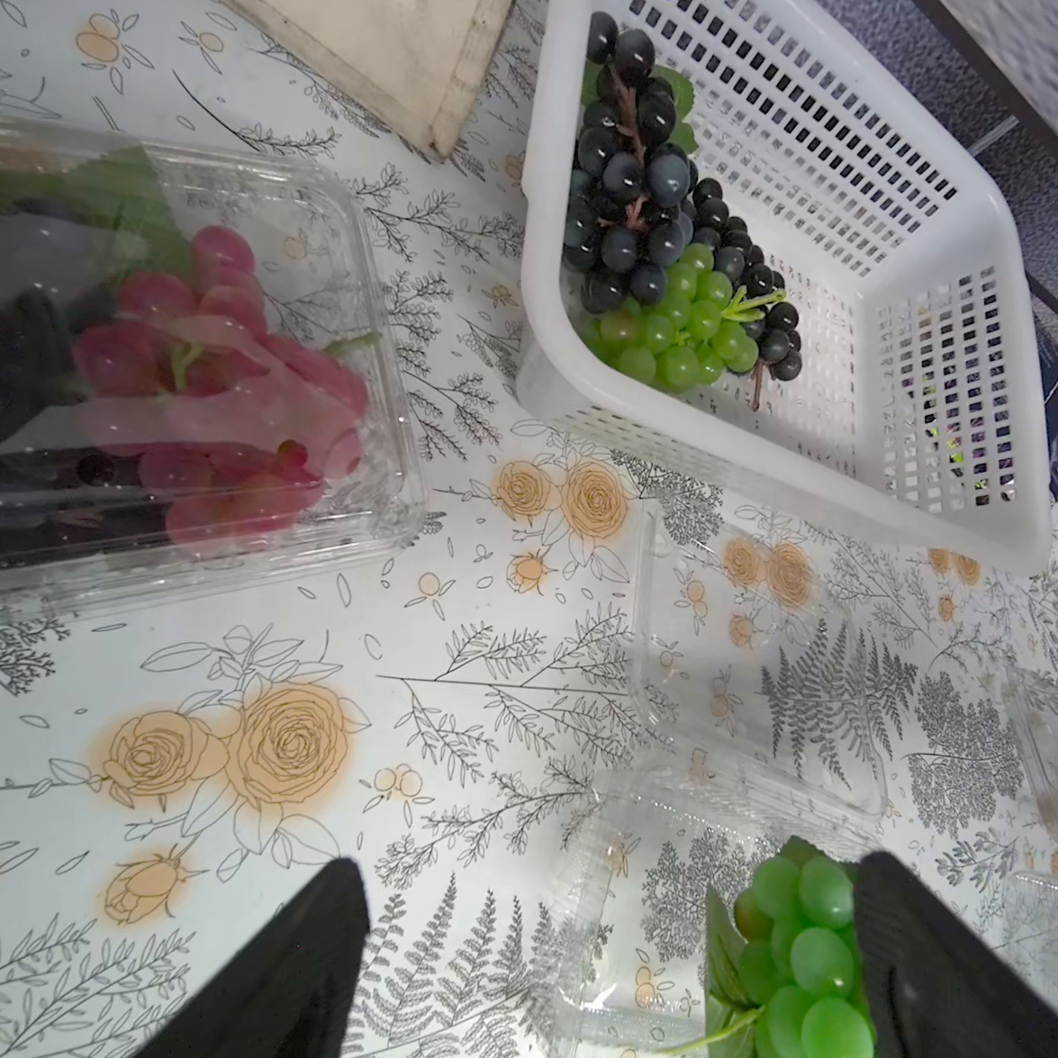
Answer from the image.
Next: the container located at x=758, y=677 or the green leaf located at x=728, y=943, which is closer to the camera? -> The green leaf is closer.
